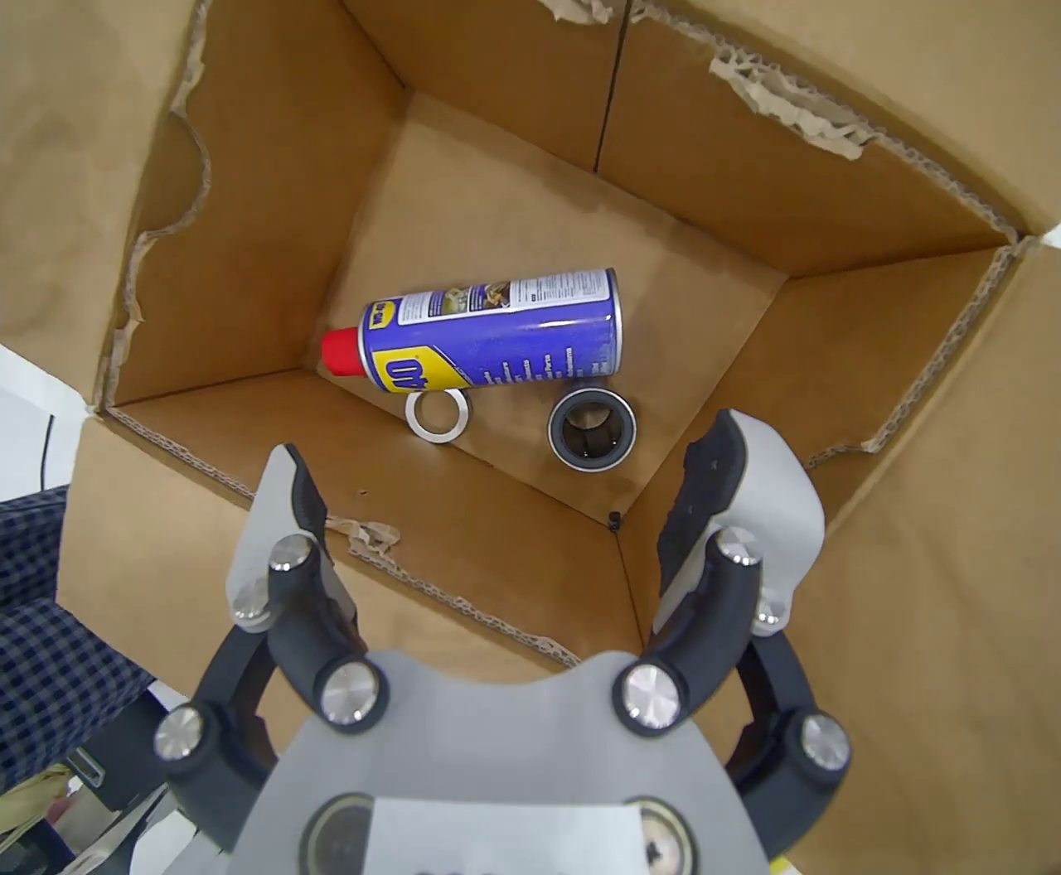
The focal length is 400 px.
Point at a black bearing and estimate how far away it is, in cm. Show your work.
Position in the image: (590, 432)
Edge pixels: (554, 407), (629, 452)
Size in pixels = √((629 − 554)² + (452 − 407)²) = 87 px
Actual size ≈ 5.1 cm
Depth = focal length × actual size / size in pixels = 400 × 5.1 / 87 = 23.4 cm
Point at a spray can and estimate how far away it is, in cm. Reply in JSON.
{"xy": [496, 331], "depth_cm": 22.9}
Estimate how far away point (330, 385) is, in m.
0.313
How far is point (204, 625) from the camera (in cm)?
18.4
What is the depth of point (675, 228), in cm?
25.9
